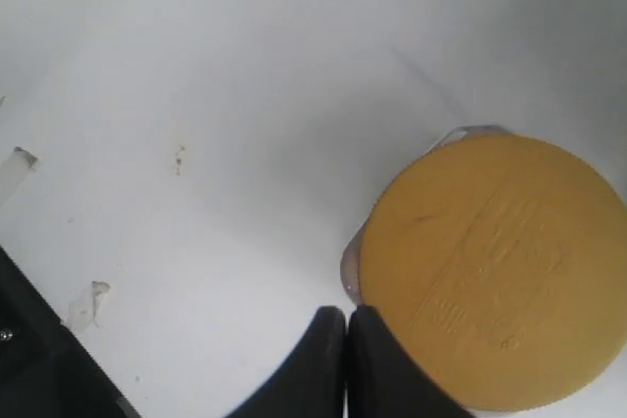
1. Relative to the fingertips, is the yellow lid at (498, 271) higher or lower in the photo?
The yellow lid at (498, 271) is higher in the photo.
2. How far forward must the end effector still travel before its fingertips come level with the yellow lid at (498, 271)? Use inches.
It's 2.3 in.
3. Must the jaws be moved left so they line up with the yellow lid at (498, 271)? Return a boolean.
false
